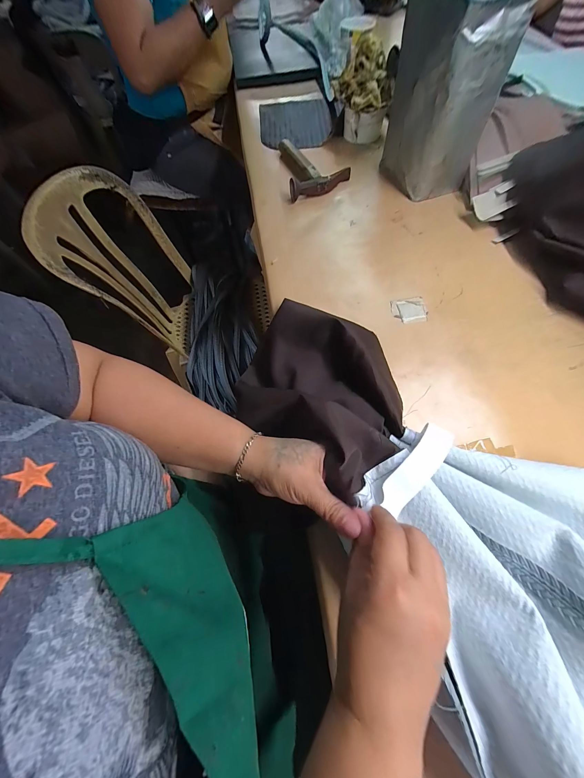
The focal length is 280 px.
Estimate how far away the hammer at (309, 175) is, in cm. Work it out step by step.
Opposite edges: (286, 167), (350, 167)
Actual size parallel to the image plane ≈ 13.4 cm
Apparent size = 350 - 286 = 64 px
Depth = focal length × actual size / apparent size = 280 × 13.4 / 64 = 58.6 cm
